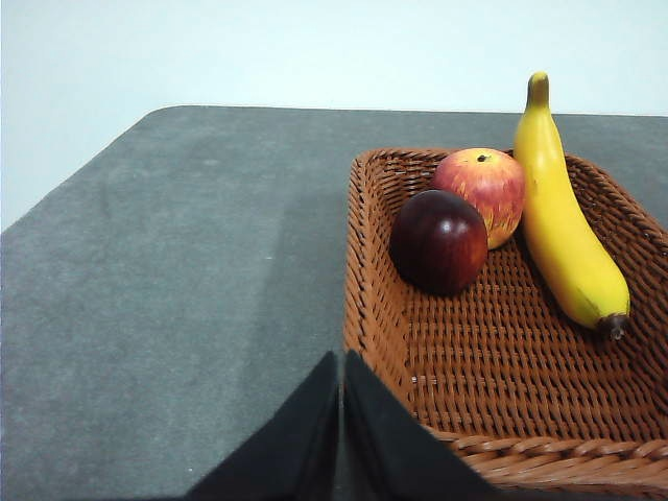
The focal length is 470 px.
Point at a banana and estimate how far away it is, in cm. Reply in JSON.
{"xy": [582, 277], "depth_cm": 28.3}
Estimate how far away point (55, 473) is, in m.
0.219
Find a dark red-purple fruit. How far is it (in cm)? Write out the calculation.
Pixel: (439, 234)
Edge pixels: (417, 285), (461, 197)
Span in the image = √((461 - 417)² + (285 - 197)²) = 98 px
Actual span ≈ 6.4 cm
Depth = focal length · actual span / span in the image = 470 · 6.4 / 98 = 30.7 cm
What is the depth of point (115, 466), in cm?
22.3
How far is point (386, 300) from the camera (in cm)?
27.0
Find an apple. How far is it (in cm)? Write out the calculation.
Pixel: (485, 176)
Edge pixels: (453, 153), (518, 221)
Span in the image = √((518 - 453)² + (221 - 153)²) = 94 px
Actual span ≈ 6.9 cm
Depth = focal length · actual span / span in the image = 470 · 6.9 / 94 = 34.5 cm
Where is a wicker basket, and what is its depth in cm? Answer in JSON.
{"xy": [546, 404], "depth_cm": 24.8}
